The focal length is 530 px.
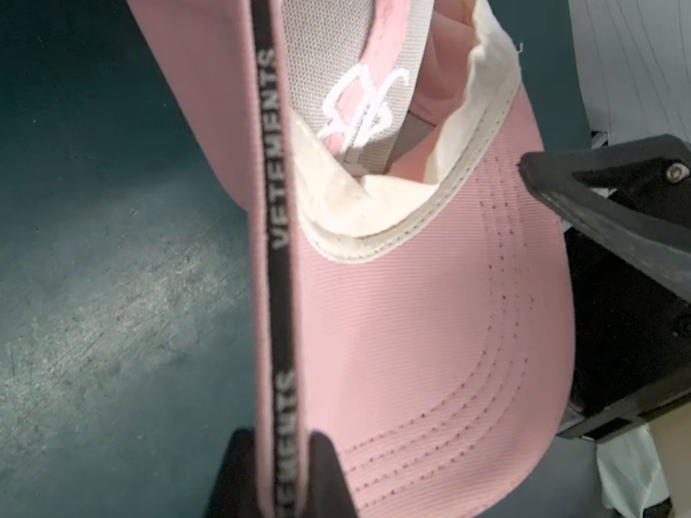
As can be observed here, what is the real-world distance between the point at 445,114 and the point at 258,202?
13.7 cm

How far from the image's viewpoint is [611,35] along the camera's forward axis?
0.64m

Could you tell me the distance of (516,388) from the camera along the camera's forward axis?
0.659 ft

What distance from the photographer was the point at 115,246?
29.1 cm

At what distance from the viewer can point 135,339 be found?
1.026ft

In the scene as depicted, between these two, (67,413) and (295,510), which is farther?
(67,413)

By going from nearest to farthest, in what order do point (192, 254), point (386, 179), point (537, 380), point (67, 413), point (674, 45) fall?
point (386, 179)
point (537, 380)
point (67, 413)
point (192, 254)
point (674, 45)

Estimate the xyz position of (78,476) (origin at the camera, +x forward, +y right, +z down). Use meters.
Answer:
(0.308, -0.154, 0.113)

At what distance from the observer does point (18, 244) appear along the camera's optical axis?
0.25 m

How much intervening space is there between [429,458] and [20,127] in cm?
22.9

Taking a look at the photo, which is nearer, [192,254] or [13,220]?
[13,220]

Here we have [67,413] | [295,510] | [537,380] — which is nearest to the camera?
[295,510]

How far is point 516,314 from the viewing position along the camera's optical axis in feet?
0.67

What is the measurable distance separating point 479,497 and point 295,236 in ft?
0.46

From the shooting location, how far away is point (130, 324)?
1.012ft

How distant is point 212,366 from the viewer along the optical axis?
1.169 ft

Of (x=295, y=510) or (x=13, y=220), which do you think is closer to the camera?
(x=295, y=510)

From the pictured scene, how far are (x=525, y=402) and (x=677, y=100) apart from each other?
587 mm

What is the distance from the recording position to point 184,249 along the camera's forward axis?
323mm

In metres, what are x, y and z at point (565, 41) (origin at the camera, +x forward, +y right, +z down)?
(0.609, 0.250, -0.237)

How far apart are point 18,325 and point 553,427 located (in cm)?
24.8

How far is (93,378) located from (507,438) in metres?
0.22

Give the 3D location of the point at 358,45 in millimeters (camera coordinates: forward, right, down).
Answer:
(152, 3, -60)
